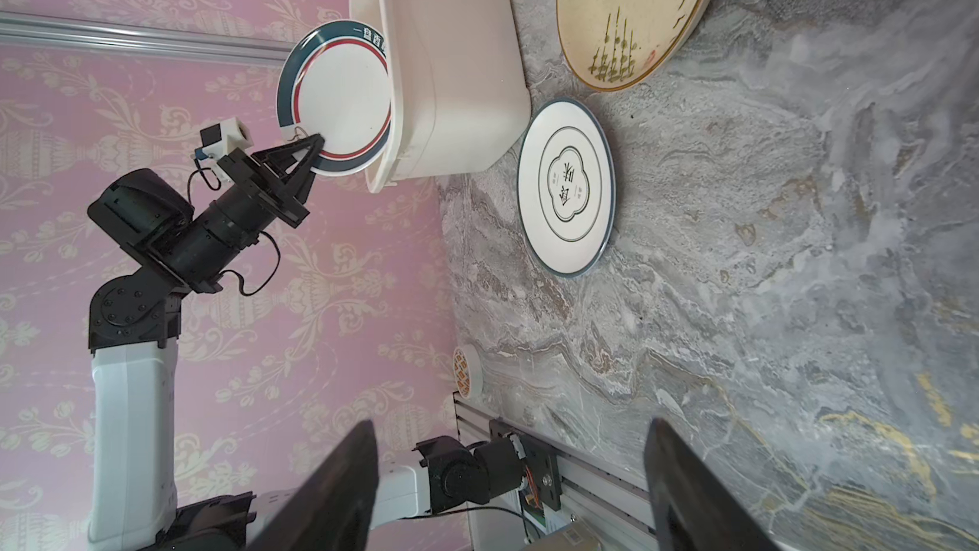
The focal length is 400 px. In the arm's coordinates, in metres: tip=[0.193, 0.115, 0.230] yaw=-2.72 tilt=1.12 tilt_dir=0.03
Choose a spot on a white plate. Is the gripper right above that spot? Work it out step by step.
White plate: at (565, 174)
Spot straight below the gripper: (909, 303)
Offset right in the image ≈ -0.288 m
Offset up in the image ≈ 0.057 m
Image right, in the arm's axes = (cos(yaw), sin(yaw)) = (cos(-2.72), sin(-2.72)) = (-0.912, -0.409)
Image up, in the arm's axes = (-sin(yaw), cos(yaw)) = (0.409, -0.912)
Move = offset right · image right + offset up · image up = -0.288 · (-0.912, -0.409) + 0.057 · (0.409, -0.912) = (0.286, 0.066) m
Goal = tip + move = (0.193, 0.115) + (0.286, 0.066) = (0.479, 0.181) m
Distance to move = √(0.286² + 0.066²) = 0.294 m
Lined up (within 0.02 m)? 0.294 ≥ 0.02, so no
